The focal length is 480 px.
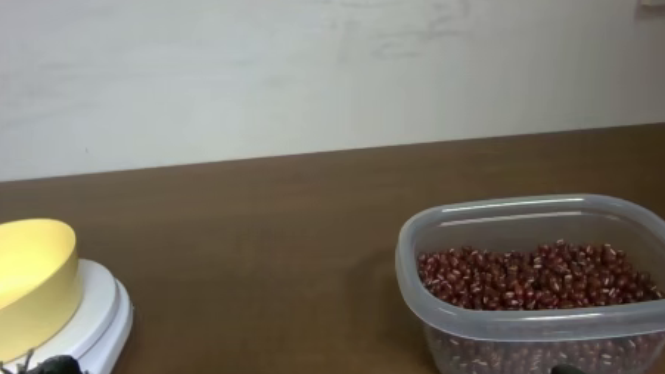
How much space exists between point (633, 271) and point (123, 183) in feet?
1.82

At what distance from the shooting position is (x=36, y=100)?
1.979ft

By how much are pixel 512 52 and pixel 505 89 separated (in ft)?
0.14

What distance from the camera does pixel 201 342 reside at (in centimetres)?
34.2

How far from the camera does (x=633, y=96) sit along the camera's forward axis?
1.943 feet

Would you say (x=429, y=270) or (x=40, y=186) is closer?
(x=429, y=270)

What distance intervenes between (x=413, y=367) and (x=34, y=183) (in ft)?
1.91

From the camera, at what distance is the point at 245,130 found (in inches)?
24.36

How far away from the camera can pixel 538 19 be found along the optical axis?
555 millimetres

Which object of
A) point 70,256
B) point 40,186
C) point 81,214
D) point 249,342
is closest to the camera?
point 70,256

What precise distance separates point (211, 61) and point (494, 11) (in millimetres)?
333

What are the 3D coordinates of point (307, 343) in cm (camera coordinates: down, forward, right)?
(11.0, 33.1, -1.8)

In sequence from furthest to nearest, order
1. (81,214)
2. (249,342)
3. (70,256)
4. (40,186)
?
1. (40,186)
2. (81,214)
3. (249,342)
4. (70,256)

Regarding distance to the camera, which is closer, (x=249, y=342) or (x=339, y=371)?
(x=339, y=371)

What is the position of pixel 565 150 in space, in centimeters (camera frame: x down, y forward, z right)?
(-4.1, 56.3, 26.9)

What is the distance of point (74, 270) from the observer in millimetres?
315

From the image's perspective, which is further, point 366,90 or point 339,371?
point 366,90

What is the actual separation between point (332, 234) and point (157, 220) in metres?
0.20

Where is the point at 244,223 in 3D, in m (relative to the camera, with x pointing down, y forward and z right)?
(0.038, 0.491, -0.092)

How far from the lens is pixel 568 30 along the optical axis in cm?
56.0

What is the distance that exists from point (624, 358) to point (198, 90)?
20.33 inches

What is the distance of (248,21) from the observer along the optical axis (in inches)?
22.02

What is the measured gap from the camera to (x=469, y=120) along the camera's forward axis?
1.999 ft
